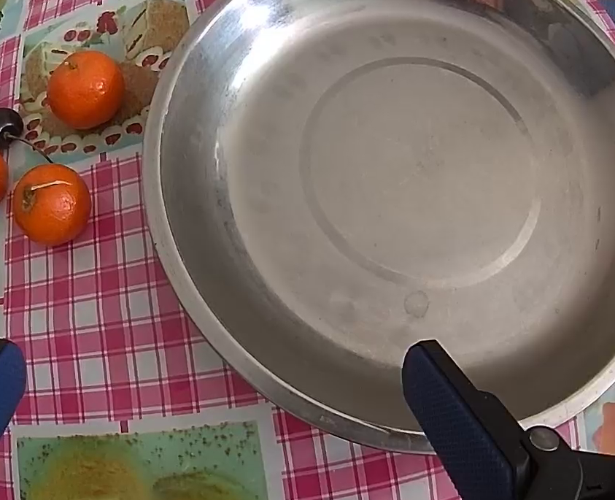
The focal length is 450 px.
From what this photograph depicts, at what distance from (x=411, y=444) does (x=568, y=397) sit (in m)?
0.058

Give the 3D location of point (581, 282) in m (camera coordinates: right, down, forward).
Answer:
(0.121, 0.016, 0.169)

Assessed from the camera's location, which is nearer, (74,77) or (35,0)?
(74,77)

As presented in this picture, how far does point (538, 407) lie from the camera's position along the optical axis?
13.3cm

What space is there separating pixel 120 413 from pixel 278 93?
15.9 cm

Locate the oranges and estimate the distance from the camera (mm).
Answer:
(50,202), 161 mm

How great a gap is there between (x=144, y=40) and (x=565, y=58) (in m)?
0.228

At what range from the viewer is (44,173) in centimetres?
16.5

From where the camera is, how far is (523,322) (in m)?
0.168

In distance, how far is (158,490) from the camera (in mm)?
151

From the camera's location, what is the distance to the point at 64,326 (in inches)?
6.81

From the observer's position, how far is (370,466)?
153 millimetres

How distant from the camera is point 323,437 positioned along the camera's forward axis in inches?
6.21

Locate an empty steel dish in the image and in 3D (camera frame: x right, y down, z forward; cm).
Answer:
(414, 182), at (4.6, -2.8, 18.7)

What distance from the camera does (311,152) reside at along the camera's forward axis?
193 millimetres

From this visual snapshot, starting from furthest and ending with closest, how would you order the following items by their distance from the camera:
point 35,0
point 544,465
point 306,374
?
point 35,0 > point 306,374 > point 544,465

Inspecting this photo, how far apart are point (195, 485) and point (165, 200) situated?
11.0 centimetres

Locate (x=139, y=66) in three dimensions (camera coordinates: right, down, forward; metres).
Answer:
(-0.087, -0.099, 0.212)

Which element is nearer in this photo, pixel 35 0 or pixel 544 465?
pixel 544 465
